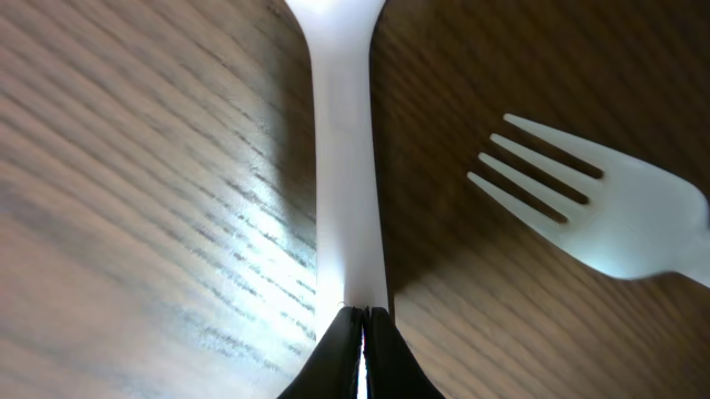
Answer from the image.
**In the wrist view, how should the gripper be shifted to sit in line with the white fork near (637,233)?
1. 7.1 cm to the right; 2.6 cm up
2. 7.1 cm to the right; 2.6 cm down
3. 7.1 cm to the left; 2.6 cm down
4. 7.1 cm to the left; 2.6 cm up**
1. 7.1 cm to the right; 2.6 cm up

**Estimate how much forward motion is left before the fingertips come level with the white fork near (637,233).**
0.6 cm

